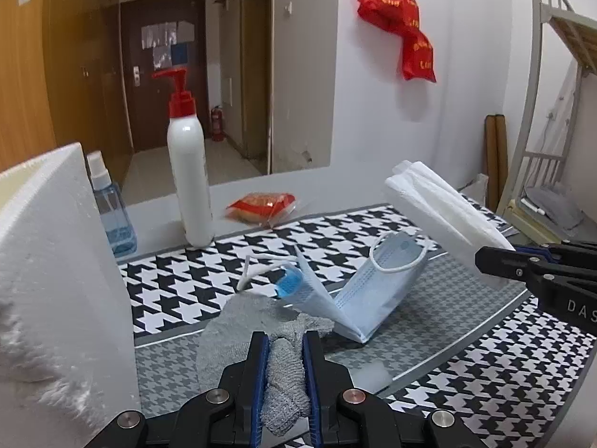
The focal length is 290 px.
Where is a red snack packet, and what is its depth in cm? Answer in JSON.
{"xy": [262, 207], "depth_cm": 36.2}
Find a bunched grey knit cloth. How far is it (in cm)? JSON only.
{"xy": [282, 378], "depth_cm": 9.7}
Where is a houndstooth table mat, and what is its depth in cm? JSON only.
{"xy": [197, 276], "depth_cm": 29.3}
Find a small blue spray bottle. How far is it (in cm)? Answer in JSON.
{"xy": [111, 214], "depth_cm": 29.1}
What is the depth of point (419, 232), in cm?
36.3
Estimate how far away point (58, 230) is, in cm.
11.4
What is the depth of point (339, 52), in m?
1.043
